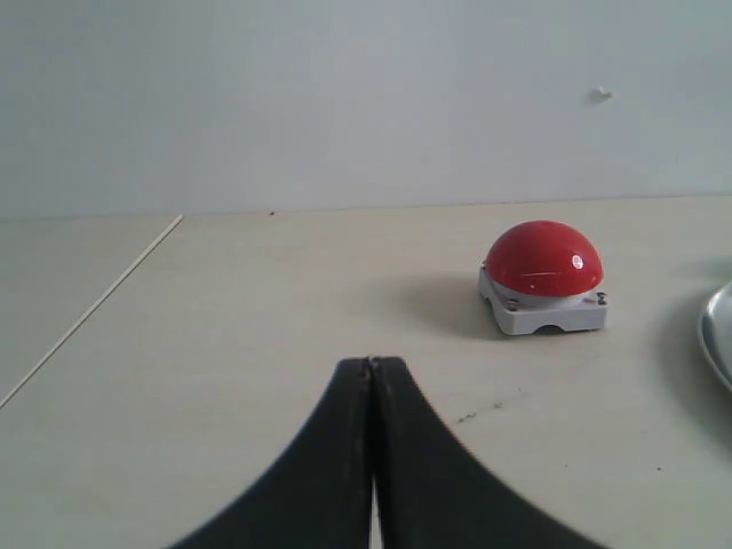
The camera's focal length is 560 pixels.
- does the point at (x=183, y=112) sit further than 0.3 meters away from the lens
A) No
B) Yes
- B)
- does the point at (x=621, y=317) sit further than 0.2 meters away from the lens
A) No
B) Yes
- B)
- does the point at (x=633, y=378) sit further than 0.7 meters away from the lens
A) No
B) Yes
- A)
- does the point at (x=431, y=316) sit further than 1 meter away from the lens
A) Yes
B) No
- B)
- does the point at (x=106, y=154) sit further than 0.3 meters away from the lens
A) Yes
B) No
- A)
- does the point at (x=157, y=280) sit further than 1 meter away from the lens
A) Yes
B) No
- B)
